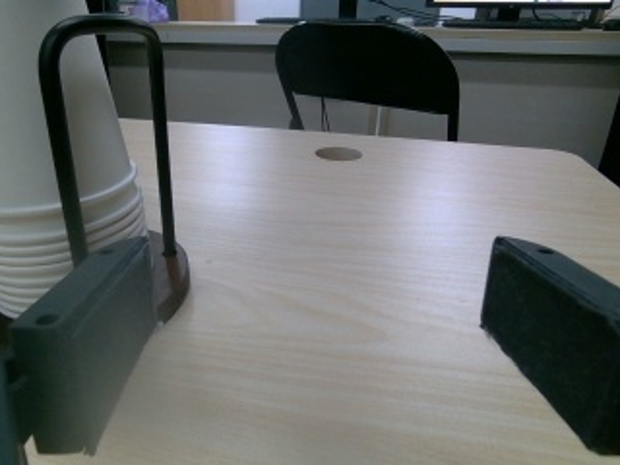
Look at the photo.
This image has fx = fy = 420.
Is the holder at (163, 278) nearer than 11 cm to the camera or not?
no

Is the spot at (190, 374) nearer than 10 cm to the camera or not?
no

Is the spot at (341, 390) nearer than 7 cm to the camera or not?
no

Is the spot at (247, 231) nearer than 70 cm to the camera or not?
yes

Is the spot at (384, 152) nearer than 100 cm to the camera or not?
yes

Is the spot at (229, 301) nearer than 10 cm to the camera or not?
no

